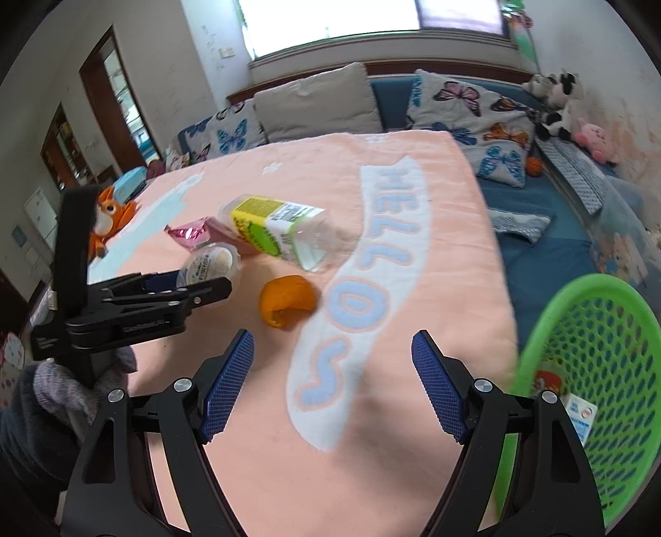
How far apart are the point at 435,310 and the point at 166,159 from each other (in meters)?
1.934

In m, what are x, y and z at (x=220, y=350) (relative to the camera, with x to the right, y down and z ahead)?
(-0.102, 0.076, 0.208)

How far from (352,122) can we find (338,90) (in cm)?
16.9

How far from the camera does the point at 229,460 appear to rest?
138mm

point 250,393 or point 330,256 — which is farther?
point 330,256

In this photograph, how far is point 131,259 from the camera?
37.0 centimetres

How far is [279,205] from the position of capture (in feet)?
0.810

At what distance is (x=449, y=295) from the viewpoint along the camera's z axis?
199 mm

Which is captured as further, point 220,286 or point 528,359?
point 220,286

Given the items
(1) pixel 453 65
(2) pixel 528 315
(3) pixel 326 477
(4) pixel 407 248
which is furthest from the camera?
(1) pixel 453 65

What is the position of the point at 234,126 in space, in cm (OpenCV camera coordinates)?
(-52.9, -76.0, 115.6)

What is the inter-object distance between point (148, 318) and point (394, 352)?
16.9cm

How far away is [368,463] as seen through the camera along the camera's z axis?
0.126 meters

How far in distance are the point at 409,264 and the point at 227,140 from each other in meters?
1.344

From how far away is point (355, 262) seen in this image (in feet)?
0.814

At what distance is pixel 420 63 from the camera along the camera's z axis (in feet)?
3.306

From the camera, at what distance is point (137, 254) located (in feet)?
1.222

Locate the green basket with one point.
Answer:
[599, 351]
